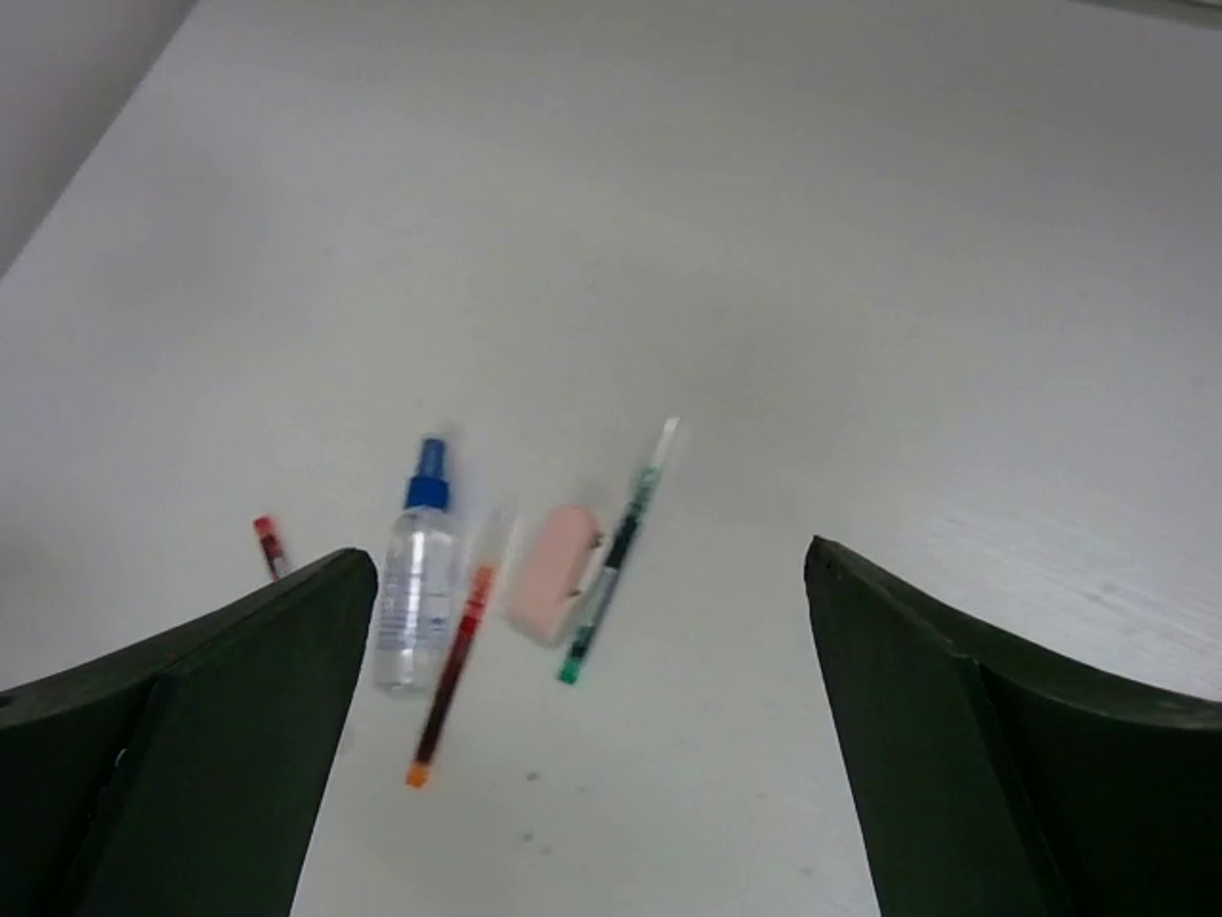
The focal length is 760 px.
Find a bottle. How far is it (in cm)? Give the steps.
Position in the image: (417, 577)
Opposite edges: (407, 688), (436, 437)
Size in pixels = sqrt((436 - 407)**2 + (688 - 437)**2) = 253 px
True size ~ 12.8 cm
Distance from the camera = focal length * true size / size in pixels = 760 * 12.8 / 253 = 38.5 cm
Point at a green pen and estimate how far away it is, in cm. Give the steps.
Position in the image: (596, 602)
Opposite edges: (565, 680), (670, 420)
Size in pixels = sqrt((670 - 565)**2 + (680 - 420)**2) = 280 px
True size ~ 14.0 cm
Distance from the camera = focal length * true size / size in pixels = 760 * 14.0 / 280 = 38.0 cm
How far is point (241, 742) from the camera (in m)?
0.097
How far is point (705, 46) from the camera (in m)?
0.453
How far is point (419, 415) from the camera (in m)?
0.431
